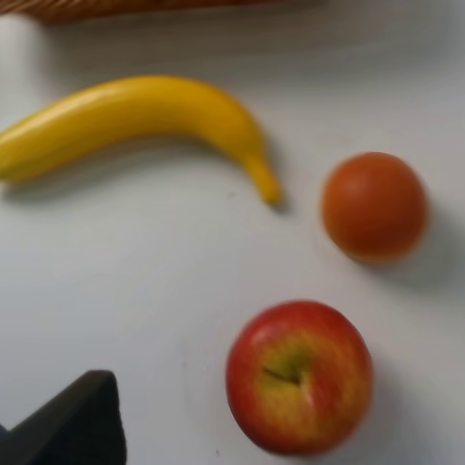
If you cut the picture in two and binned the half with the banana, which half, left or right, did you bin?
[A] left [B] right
A
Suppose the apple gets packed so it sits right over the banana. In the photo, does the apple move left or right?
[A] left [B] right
A
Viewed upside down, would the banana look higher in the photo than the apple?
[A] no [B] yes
A
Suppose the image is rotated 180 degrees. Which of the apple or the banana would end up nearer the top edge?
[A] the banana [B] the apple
B
